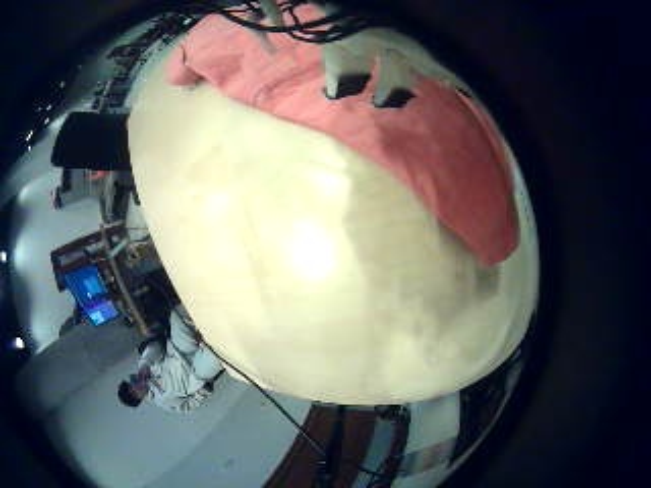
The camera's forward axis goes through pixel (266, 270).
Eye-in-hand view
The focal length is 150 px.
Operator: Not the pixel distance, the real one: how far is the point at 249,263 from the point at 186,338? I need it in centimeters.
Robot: My estimate is 110.2 cm.
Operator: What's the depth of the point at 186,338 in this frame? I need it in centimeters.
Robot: Close to 95.9 cm.
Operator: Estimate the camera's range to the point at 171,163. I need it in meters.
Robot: Estimated at 0.151 m.
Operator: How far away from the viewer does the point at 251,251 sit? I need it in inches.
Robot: The depth is 5.5 in.
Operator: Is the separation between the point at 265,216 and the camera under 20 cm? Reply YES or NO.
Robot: YES
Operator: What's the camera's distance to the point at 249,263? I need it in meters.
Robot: Approximately 0.147 m.
